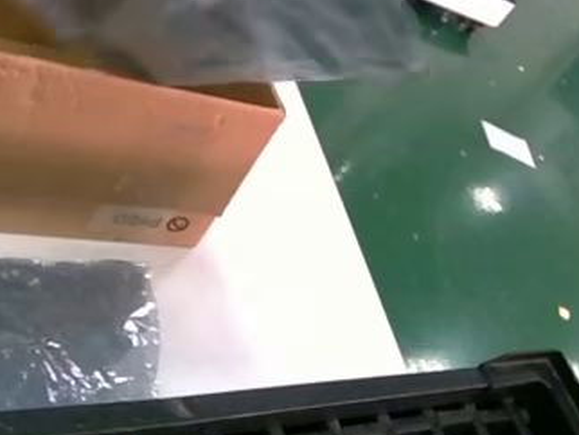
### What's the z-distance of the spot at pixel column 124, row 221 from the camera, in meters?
About 0.56 m.

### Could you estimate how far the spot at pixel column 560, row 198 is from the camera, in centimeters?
I'd say 282 cm.

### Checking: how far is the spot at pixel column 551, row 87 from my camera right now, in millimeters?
3617 mm, roughly.

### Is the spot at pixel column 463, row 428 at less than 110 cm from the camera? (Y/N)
Y.

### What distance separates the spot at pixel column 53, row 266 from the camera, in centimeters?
Roughly 52 cm from the viewpoint.

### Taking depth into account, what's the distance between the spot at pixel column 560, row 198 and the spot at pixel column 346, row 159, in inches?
Around 43 in, point to point.

